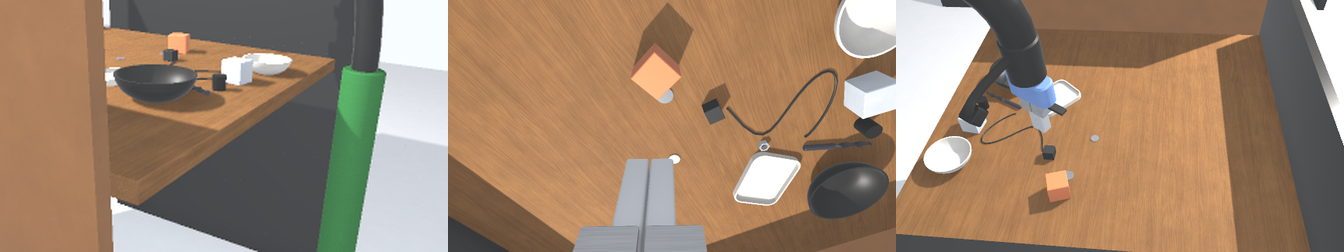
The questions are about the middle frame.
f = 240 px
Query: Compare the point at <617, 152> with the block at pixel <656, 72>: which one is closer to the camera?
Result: The block at pixel <656, 72>
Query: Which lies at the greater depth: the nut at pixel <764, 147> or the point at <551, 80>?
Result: The nut at pixel <764, 147>
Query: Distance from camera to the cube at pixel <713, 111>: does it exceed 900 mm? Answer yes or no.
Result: No
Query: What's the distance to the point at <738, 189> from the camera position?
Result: ~459 mm
